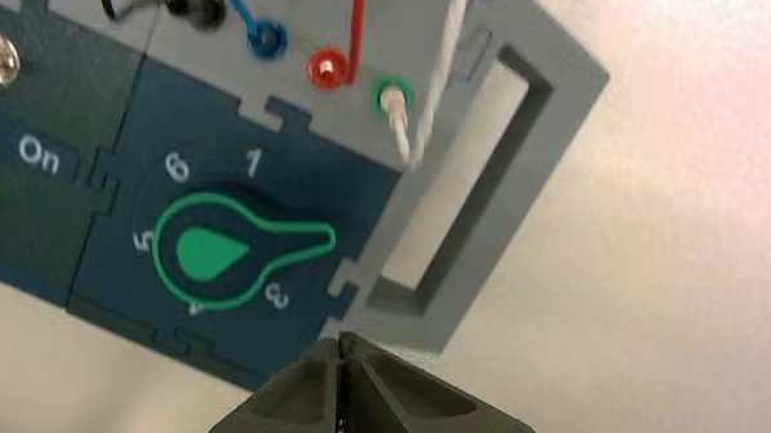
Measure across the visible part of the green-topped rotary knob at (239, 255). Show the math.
Real span ~ 3.8 cm
Edge pixels: (224, 310), (252, 210)
Span in the image = sqrt((252 - 224)**2 + (310 - 210)**2) = 104 px
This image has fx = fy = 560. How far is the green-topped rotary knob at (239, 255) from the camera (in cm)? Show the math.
Depth = focal length * real span / span in the image = 560 * 3.8 / 104 = 20.5 cm
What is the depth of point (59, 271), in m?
0.22
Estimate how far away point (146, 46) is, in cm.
18.9
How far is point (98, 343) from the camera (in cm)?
33.2
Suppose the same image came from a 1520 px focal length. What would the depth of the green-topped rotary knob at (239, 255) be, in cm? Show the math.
Depth = focal length * real span / span in the image = 1520 * 3.8 / 104 = 55.5 cm
